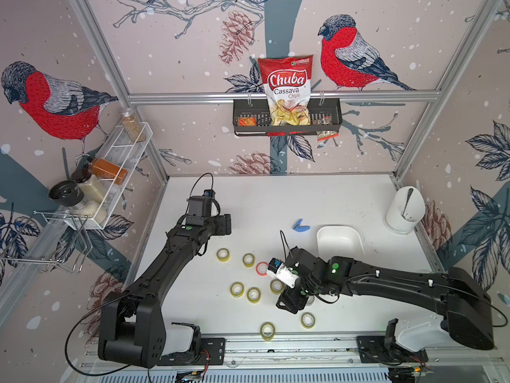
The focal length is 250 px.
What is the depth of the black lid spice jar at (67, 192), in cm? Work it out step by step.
Opposite edges: (52, 185), (82, 200)
True size ≈ 8.0 cm
Size in the image = √((82 − 52)² + (200 − 185)²) = 34 px
Depth = focal length × true size ÷ size in the image = 250 × 8.0 ÷ 34 = 58.8 cm
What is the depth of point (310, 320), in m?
0.80
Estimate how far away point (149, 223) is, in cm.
111.7
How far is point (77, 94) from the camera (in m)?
0.74
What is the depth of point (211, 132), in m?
1.09
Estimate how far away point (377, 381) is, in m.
0.70
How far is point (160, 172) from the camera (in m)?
1.21
